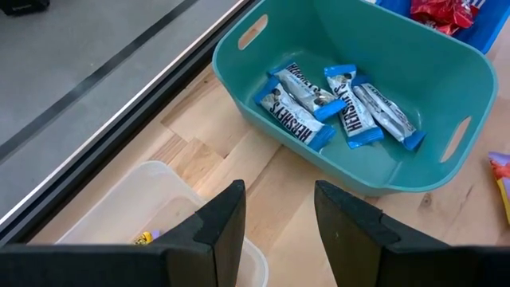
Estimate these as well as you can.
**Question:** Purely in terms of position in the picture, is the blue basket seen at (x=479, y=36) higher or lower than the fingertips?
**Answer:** higher

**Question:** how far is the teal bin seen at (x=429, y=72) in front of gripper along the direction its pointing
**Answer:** 15.0 centimeters

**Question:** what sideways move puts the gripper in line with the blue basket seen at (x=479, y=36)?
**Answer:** right: 22.2 centimeters

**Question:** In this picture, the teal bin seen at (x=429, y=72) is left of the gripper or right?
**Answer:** right

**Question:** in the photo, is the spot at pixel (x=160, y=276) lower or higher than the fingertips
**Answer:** lower

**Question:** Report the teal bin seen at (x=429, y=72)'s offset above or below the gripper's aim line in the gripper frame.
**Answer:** up: 3.9 centimeters

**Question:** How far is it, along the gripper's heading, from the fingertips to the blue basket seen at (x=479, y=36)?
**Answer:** 19.5 centimeters

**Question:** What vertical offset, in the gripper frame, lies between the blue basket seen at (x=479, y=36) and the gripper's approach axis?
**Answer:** up: 7.2 centimeters

